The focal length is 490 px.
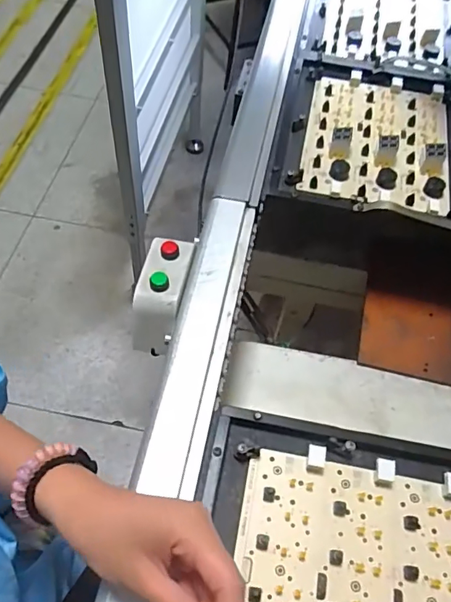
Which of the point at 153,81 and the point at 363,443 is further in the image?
the point at 153,81

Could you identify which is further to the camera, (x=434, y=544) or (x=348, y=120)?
(x=348, y=120)

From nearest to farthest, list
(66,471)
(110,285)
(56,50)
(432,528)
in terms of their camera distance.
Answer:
(66,471), (432,528), (110,285), (56,50)

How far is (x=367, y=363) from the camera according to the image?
21.40 inches

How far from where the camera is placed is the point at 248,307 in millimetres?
693

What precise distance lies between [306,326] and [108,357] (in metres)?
0.67

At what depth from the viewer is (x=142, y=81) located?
1021mm

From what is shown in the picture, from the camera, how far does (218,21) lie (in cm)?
207.4

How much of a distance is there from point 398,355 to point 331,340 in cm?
18.2

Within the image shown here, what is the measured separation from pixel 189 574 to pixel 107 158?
1.55 metres

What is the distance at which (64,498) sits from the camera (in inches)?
11.53

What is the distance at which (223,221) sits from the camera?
508mm

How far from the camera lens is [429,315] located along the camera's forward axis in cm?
58.6

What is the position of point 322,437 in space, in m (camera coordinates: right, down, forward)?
(0.077, 0.109, 0.374)

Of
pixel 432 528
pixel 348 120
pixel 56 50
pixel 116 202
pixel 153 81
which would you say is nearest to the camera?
pixel 432 528

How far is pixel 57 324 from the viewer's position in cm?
129.5

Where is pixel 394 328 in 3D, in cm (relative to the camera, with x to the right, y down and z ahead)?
(19.9, 3.5, 57.4)

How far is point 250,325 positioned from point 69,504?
419mm

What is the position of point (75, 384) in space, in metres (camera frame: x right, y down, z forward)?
(-0.376, 0.215, 1.199)

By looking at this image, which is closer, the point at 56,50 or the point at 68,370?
the point at 68,370

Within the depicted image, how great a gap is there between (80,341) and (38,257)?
314 millimetres

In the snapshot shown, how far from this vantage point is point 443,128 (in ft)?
2.06

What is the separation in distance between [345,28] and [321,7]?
0.06 metres
